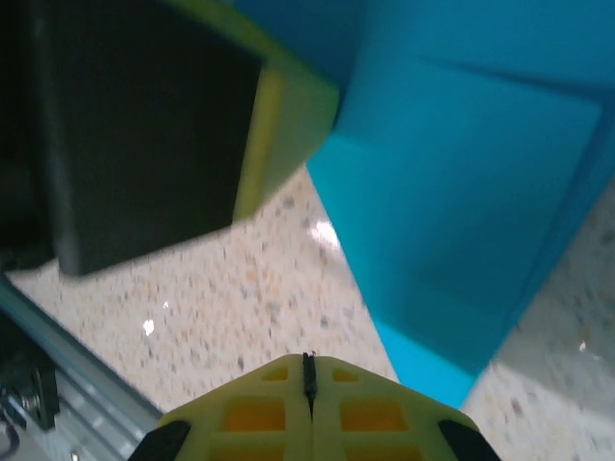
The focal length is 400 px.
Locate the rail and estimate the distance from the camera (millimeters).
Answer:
(71, 389), 268 millimeters

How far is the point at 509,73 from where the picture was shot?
0.08 m

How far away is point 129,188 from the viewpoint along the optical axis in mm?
68

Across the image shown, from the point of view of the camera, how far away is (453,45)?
0.09 metres

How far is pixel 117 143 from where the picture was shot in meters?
0.06

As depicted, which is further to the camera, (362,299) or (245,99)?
(362,299)

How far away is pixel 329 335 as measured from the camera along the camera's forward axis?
12.8 centimetres

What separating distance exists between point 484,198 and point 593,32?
0.04 meters

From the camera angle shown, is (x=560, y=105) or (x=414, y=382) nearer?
(x=560, y=105)

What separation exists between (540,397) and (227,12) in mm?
115

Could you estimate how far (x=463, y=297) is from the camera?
0.10m

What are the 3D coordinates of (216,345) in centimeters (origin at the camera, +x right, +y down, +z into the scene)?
(-3.7, 4.7, 16.2)

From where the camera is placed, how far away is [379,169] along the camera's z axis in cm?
10.2

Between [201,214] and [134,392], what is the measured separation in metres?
0.18

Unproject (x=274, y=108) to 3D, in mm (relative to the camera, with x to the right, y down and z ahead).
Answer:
(-6, -21, 70)

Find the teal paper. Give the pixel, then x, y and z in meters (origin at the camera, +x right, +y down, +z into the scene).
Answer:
(469, 215), at (0.038, -0.003, 0.093)

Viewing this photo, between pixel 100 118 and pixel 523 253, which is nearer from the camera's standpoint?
pixel 100 118

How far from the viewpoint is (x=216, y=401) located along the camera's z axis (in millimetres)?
69

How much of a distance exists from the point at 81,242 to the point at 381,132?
0.232 feet
